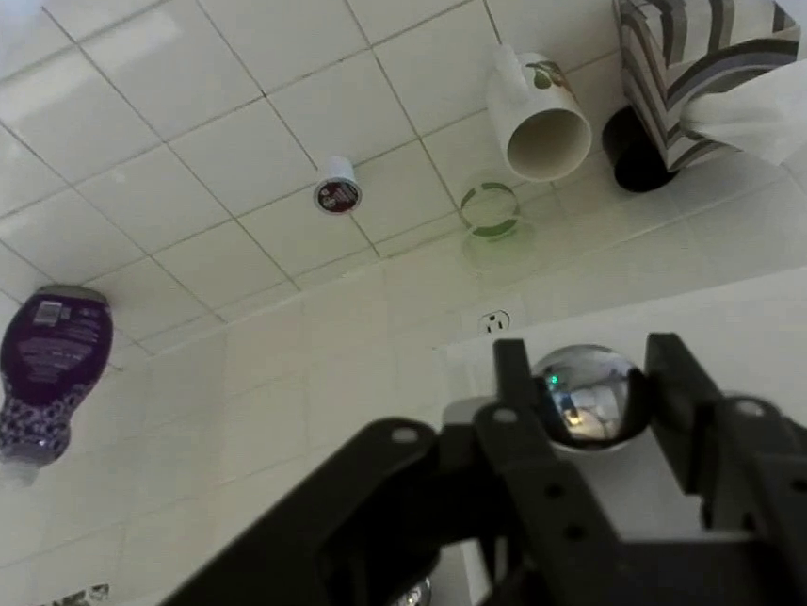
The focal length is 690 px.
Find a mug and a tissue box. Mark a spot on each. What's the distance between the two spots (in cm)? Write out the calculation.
Mug: at (540, 122), depth ≈ 65.2 cm
Tissue box: at (711, 35), depth ≈ 56.1 cm
Gap across the image ≈ 13.8 cm
Depth gap = 65.2 − 56.1 = 9.1 cm
Straight-line distance = √(gap across the image² + depth gap²) = √(13.8² + 9.1²) = 16.5 cm
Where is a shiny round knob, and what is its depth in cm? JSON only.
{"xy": [589, 421], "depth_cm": 16.0}
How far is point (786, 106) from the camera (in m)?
0.568
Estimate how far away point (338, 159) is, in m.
0.703
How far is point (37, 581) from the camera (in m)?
0.752
